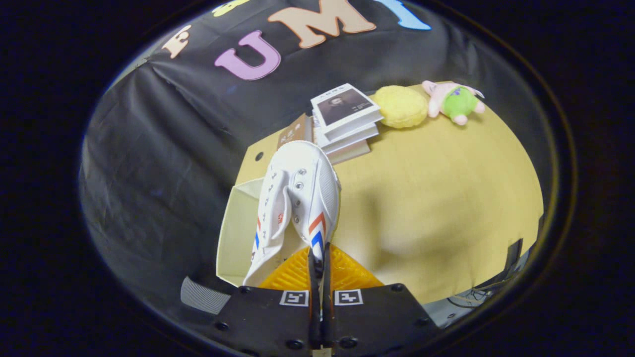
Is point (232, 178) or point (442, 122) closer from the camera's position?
point (442, 122)

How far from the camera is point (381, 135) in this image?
0.444m

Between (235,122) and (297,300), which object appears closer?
(297,300)

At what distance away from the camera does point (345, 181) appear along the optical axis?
43.7 cm

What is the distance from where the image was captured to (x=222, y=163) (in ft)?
2.805

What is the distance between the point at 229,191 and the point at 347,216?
0.789m

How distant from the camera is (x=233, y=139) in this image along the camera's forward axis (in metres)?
0.929

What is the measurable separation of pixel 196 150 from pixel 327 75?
83.7 centimetres

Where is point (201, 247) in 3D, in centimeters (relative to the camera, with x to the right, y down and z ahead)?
(-63.9, 38.5, 63.0)

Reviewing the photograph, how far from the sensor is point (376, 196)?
14.71 inches

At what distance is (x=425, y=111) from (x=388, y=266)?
0.458 m

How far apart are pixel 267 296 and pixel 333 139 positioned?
41.6 cm

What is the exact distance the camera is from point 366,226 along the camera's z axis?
1.152 ft

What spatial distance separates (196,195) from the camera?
68.8 cm

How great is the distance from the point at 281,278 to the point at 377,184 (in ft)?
1.139

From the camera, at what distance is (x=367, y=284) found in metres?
0.078

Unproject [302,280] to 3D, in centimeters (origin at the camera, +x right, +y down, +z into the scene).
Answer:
(-1.2, 7.1, 8.8)

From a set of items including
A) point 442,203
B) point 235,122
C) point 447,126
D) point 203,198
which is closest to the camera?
point 442,203

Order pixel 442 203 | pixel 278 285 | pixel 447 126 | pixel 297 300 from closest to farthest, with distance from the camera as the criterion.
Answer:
pixel 297 300 → pixel 278 285 → pixel 442 203 → pixel 447 126

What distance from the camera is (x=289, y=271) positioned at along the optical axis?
3.86 inches

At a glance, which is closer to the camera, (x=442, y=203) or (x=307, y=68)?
(x=442, y=203)

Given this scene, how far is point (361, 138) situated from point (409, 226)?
283mm

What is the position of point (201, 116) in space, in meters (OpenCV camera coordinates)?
(-0.740, -0.483, 0.715)
